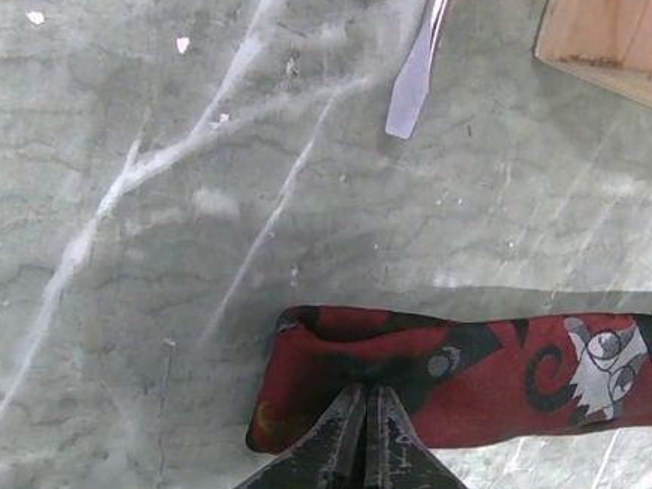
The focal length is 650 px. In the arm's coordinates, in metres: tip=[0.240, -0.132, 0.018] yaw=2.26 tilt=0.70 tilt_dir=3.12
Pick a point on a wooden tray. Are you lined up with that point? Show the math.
Wooden tray: pixel (651, 17)
Where the gripper would land, going straight down: (348, 377)
Offset right in the image ≈ 0.047 m
Offset up in the image ≈ 0.079 m
Image right, in the arm's axes = (cos(yaw), sin(yaw)) = (cos(2.26), sin(2.26)) = (-0.636, 0.772)
Image up, in the arm's axes = (-sin(yaw), cos(yaw)) = (-0.772, -0.636)
Move = offset right × image right + offset up × image up = 0.047 × (-0.636, 0.772) + 0.079 × (-0.772, -0.636) = (-0.091, -0.014) m
Goal = tip + move = (0.240, -0.132) + (-0.091, -0.014) = (0.149, -0.146) m
Length of the move = √((-0.091)² + (-0.014)²) = 0.092 m
Lined up (within 0.02 m)? 0.092 ≥ 0.02, so no
